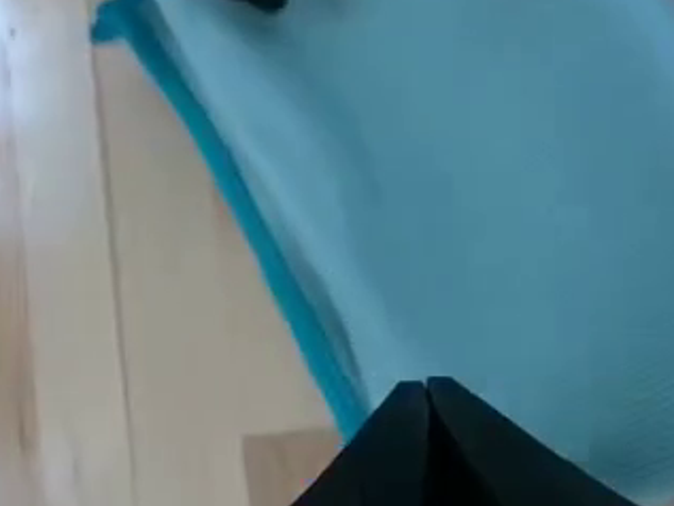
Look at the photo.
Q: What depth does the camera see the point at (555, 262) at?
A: 4.9in
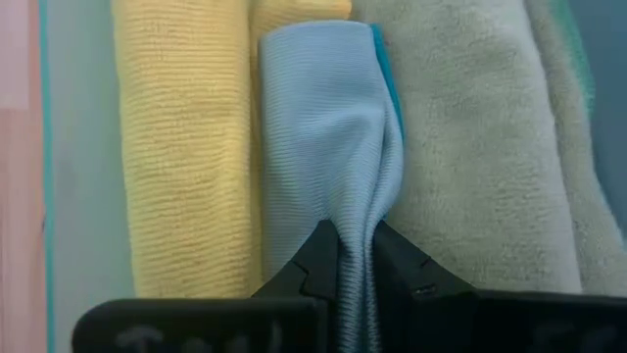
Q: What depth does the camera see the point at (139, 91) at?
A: 4.2in
